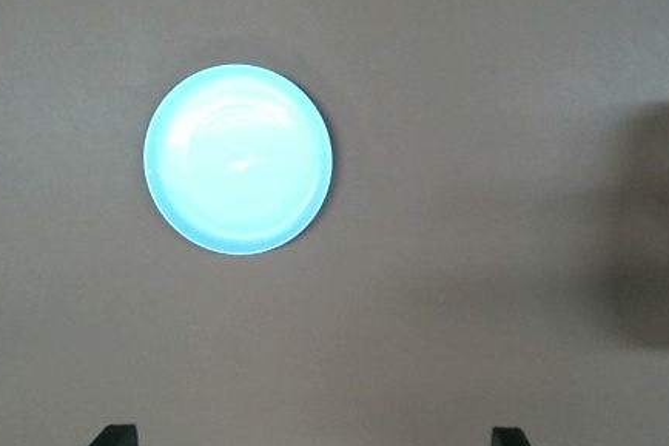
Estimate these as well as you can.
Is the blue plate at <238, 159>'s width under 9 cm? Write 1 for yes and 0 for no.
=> 0
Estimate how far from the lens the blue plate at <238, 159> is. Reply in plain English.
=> Measured from the camera, the blue plate at <238, 159> is 59.5 cm away.
